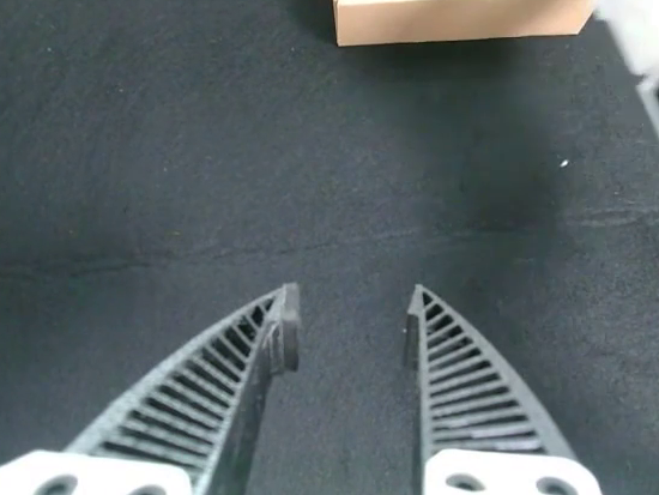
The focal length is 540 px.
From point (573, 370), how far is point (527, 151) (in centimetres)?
12.2

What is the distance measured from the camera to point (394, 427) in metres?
0.27

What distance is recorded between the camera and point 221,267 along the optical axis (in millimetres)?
302

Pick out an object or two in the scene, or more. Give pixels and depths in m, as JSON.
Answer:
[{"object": "box", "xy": [457, 18], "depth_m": 0.310}]

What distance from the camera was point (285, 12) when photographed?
13.73 inches

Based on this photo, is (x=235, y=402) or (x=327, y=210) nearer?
(x=235, y=402)

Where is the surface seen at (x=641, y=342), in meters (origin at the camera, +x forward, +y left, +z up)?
(0.270, -0.156, -0.047)

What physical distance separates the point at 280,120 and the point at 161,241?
0.330 ft

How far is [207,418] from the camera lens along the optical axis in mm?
91

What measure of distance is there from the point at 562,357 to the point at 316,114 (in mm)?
192

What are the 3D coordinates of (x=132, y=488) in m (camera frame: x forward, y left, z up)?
(0.073, 0.026, -0.032)

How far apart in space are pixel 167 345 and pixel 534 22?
27.9 cm

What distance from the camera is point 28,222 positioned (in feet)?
1.05

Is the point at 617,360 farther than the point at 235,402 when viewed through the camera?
Yes

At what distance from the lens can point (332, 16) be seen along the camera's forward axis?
0.34 meters

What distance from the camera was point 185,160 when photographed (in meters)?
0.33

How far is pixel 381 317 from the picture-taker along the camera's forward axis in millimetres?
286

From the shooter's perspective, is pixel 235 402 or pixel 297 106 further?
pixel 297 106
